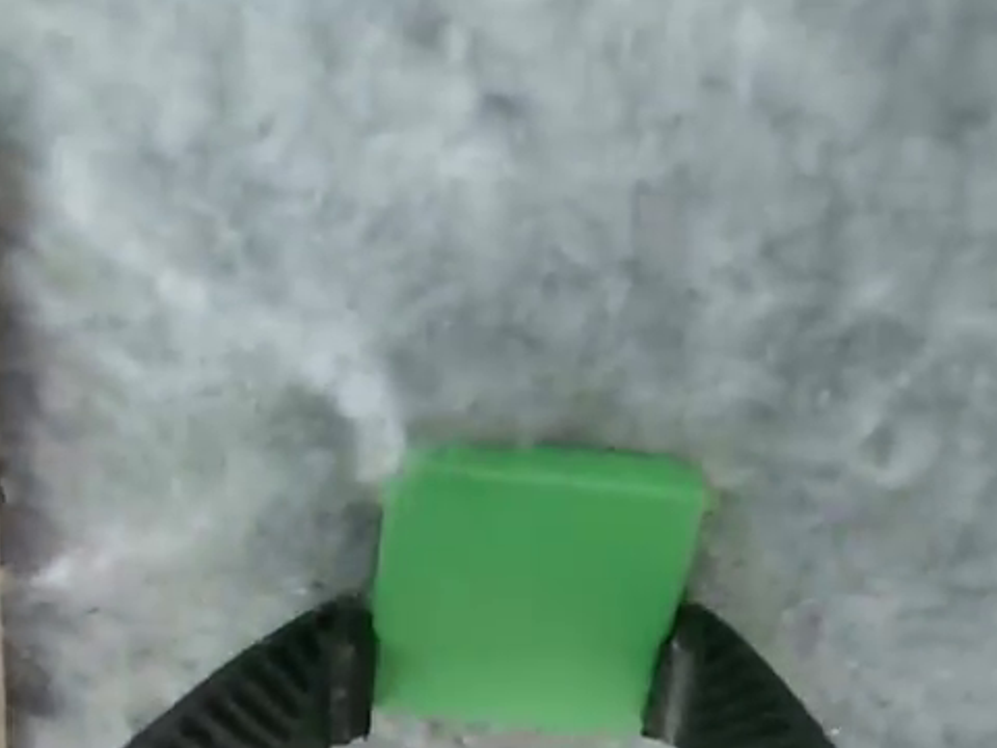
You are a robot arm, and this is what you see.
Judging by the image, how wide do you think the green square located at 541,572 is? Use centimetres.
Something like 3.5 centimetres.
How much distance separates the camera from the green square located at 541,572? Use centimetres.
Roughly 10.7 centimetres from the viewpoint.
